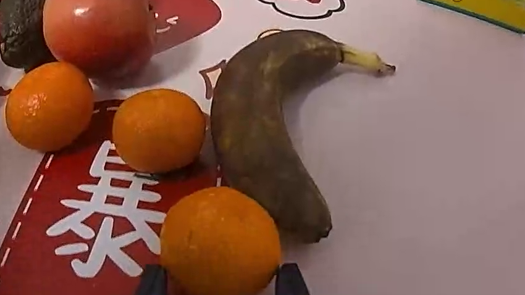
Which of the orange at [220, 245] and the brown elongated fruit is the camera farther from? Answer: the brown elongated fruit
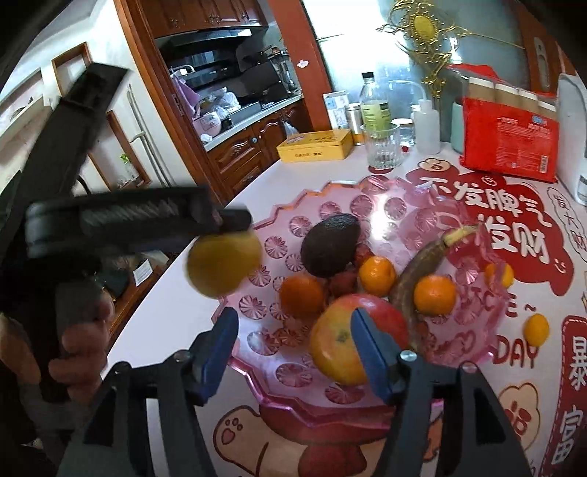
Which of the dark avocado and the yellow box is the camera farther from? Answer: the yellow box
